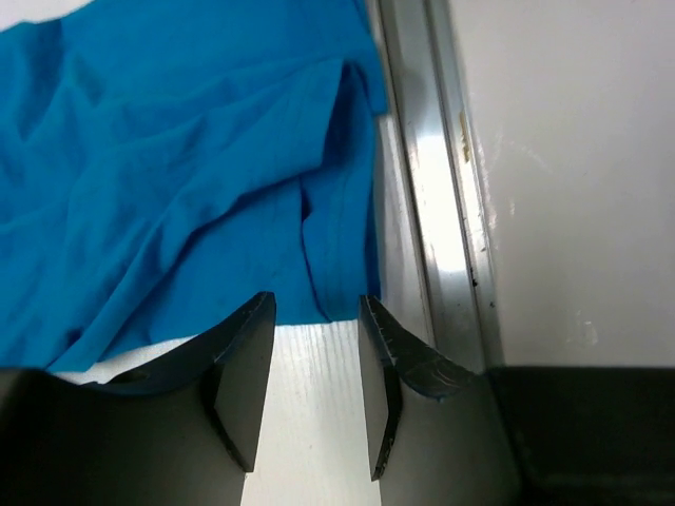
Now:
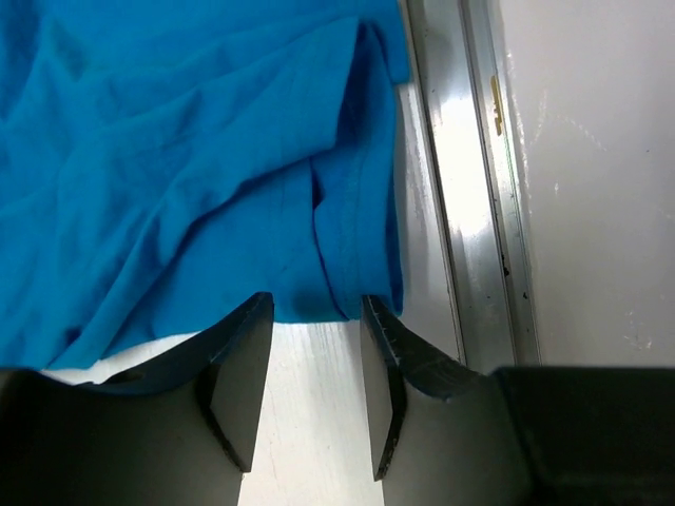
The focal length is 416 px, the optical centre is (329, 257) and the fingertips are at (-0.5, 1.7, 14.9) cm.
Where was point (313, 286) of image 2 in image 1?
[299, 290]
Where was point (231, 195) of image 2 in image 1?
[229, 208]
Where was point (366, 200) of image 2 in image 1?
[348, 214]
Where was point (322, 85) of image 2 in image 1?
[311, 113]
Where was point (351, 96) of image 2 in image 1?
[337, 124]
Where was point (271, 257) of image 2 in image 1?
[263, 264]
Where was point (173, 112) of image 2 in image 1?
[180, 134]
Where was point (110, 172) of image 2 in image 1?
[119, 186]
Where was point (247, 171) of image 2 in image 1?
[244, 186]
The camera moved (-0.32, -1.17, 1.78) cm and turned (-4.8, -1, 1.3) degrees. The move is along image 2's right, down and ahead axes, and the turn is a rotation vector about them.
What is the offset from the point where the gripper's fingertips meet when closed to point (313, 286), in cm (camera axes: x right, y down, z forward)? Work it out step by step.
Same point in image 1: (299, 290)
Lens distortion: small
Without the rotation = (299, 290) rotated by (4.8, 1, -1.3) degrees = (307, 256)
Parallax in y = 256 - 286 = -30 px
Pixels from centre = 256 - 257 = -1 px
Depth = (focal length * move down - pixels from centre * move ahead) / parallax = (416 * (-1.17) - (-1) * 1.78) / (-30) = (-486.72 - (-1.78)) / (-30) = -484.94 / (-30) = 16.2 cm
Right of the camera = (x - centre x) * depth / focal length = (313 - 329) * 16.2 / 416 = -0.6 cm
Down from the camera = (y - centre y) * depth / focal length = (286 - 257) * 16.2 / 416 = 1.1 cm
From the fingertips = (right, down, depth) - fingertips = (-0.6, 1.1, 16.2) - (-0.5, 1.7, 14.9) = (-0.1, -0.6, 1.3) cm
Between the fingers? maybe
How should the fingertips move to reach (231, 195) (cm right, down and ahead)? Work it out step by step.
Same point in image 1: (229, 208)
Lens distortion: small
Without the rotation = (229, 208) rotated by (4.8, 1, -1.3) degrees = (234, 175)
Parallax in y = 175 - 195 = -20 px
Pixels from centre = 175 - 257 = -82 px
Depth = (focal length * move down - pixels from centre * move ahead) / parallax = (416 * (-1.17) - (-82) * 1.78) / (-20) = (-486.72 - (-145.96)) / (-20) = -340.76 / (-20) = 17.0 cm
Right of the camera = (x - centre x) * depth / focal length = (231 - 329) * 17.0 / 416 = -4.0 cm
Down from the camera = (y - centre y) * depth / focal length = (195 - 257) * 17.0 / 416 = -2.5 cm
From the fingertips = (right, down, depth) - fingertips = (-4.0, -2.5, 17.0) - (-0.5, 1.7, 14.9) = (-3.5, -4.2, 2.1) cm
Between the fingers? no
